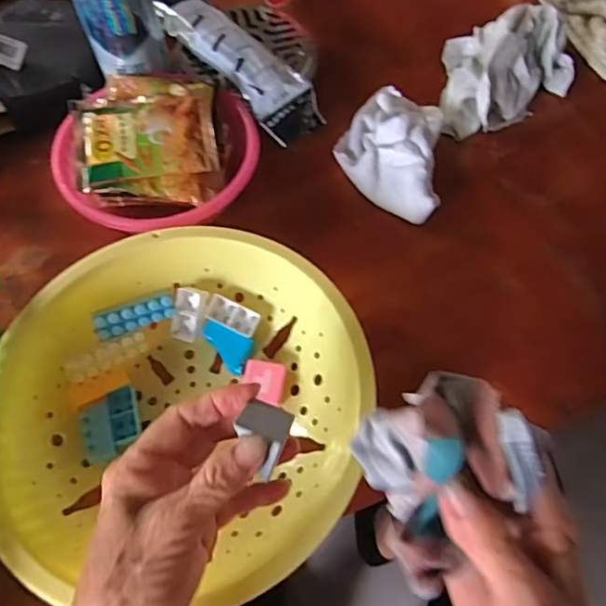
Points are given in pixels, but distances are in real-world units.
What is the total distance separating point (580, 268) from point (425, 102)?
0.235 m

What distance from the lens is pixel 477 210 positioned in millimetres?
502

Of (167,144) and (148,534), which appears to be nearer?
(148,534)

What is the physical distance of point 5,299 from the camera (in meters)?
0.490

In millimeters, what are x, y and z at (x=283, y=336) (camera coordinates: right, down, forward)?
(-15, 25, 456)

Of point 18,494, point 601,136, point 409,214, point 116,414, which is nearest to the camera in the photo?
point 18,494

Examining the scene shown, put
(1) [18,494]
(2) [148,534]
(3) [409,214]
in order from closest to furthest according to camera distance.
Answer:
(2) [148,534], (1) [18,494], (3) [409,214]

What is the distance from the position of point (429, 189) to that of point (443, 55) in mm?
197

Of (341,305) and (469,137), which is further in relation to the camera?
(469,137)

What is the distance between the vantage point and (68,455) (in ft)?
1.389

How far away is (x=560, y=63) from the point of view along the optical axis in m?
0.555

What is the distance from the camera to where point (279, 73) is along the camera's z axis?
514mm

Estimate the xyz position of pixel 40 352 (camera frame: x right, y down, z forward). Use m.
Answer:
(-0.184, 0.033, 0.418)

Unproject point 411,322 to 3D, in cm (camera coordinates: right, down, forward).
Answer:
(9.3, 1.6, 47.1)

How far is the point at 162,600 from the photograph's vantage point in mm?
277

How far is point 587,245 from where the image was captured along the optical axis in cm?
49.2

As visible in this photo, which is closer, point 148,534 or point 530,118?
point 148,534

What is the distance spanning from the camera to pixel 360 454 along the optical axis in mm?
289

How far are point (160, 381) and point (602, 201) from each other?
426mm

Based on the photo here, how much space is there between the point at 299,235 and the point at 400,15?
0.321 metres

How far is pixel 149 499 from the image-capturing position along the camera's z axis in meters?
0.298

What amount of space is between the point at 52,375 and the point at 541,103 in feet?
1.722

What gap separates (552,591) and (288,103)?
1.382 feet
